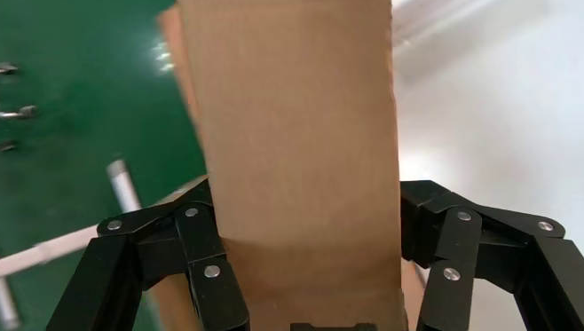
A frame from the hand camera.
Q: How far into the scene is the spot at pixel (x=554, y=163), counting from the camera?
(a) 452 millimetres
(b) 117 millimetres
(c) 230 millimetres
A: (a)
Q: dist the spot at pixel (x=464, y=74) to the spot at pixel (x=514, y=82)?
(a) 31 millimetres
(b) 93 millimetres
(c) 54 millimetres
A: (c)
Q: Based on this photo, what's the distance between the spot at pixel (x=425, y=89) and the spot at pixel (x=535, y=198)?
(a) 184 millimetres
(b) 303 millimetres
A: (a)
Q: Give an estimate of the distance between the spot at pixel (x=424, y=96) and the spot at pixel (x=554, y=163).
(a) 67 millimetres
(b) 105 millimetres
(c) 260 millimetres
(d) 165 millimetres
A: (d)
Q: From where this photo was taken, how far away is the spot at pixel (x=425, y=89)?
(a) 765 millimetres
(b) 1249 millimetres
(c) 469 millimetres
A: (c)
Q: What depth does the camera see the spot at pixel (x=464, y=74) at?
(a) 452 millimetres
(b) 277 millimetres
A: (a)
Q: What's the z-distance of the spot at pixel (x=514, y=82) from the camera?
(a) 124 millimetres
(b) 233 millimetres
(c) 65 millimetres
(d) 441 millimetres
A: (d)
